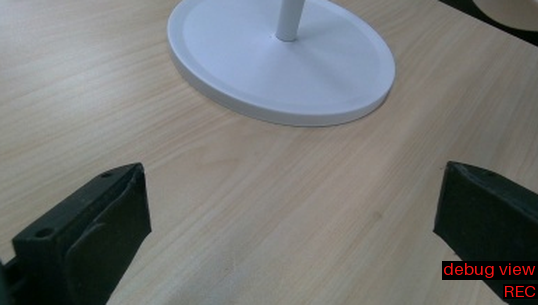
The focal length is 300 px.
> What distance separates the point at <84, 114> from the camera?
I'd say 19 centimeters.
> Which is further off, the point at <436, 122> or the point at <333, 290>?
The point at <436, 122> is further.
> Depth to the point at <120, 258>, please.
The camera is 7 centimeters from the point at <120, 258>.
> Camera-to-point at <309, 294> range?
Roughly 15 centimeters.
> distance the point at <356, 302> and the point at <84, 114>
Looks like 19 centimeters.
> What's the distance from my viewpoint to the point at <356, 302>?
The camera is 15 centimeters from the point at <356, 302>.
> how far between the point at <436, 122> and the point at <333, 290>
Looks like 18 centimeters.
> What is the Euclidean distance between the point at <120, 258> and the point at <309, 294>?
Best guess: 10 centimeters.
